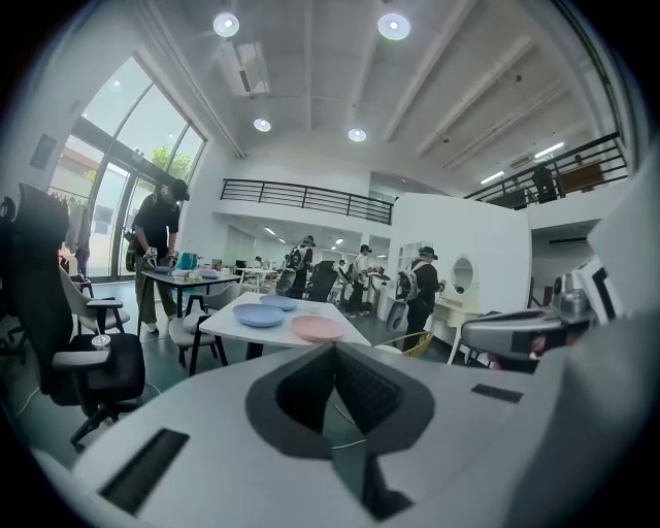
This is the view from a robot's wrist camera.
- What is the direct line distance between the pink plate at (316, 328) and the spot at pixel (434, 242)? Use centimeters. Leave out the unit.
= 311
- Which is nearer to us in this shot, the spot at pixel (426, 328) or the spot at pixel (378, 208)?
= spot at pixel (426, 328)
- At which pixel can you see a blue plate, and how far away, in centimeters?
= (260, 315), 71 centimetres
